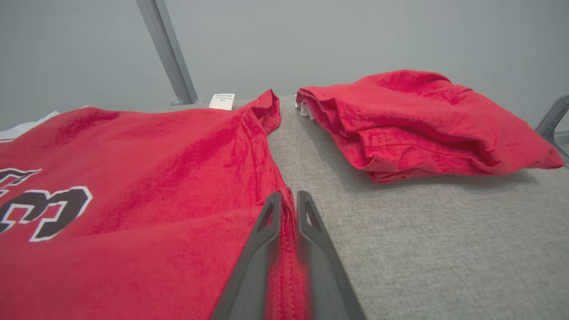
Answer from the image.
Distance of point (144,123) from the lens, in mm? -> 213 mm
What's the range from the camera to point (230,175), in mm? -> 156 mm
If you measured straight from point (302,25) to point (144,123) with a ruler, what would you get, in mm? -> 397 mm
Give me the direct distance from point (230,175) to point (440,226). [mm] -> 139 mm
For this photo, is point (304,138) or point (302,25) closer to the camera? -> point (304,138)
